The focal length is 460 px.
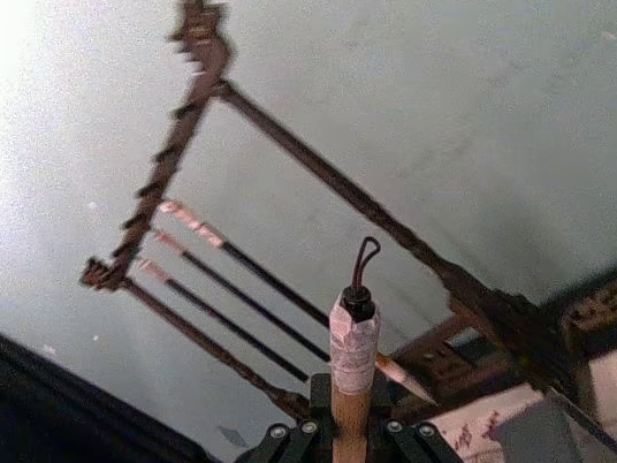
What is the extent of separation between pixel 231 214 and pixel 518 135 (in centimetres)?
30.4

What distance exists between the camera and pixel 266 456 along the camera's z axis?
0.427 feet

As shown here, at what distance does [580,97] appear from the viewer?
0.310m

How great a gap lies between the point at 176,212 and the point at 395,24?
0.688 feet

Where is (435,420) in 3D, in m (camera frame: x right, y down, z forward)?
(0.126, 0.188, 0.438)

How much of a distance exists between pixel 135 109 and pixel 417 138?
28.8 cm

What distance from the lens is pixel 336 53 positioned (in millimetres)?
355

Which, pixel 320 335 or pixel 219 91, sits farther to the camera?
pixel 320 335

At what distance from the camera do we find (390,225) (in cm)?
29.3

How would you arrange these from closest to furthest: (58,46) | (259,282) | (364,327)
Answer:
(364,327) < (58,46) < (259,282)

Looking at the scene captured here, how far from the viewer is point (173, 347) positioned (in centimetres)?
76.1

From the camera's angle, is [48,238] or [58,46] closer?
[58,46]

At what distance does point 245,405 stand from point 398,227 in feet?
2.030

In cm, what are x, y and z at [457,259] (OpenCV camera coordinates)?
(14.5, 2.8, 43.5)

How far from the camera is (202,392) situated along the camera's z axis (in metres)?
0.829

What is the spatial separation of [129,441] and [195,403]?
22.6 cm

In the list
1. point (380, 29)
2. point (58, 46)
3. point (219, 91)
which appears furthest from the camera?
point (58, 46)

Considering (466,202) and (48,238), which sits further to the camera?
(48,238)

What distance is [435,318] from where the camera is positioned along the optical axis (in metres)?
0.496

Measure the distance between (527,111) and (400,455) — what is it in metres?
0.283

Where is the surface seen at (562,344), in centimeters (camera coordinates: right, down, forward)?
(18.7, 8.4, 32.3)

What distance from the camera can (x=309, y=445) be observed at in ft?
0.448

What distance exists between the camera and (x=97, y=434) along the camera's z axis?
959 millimetres
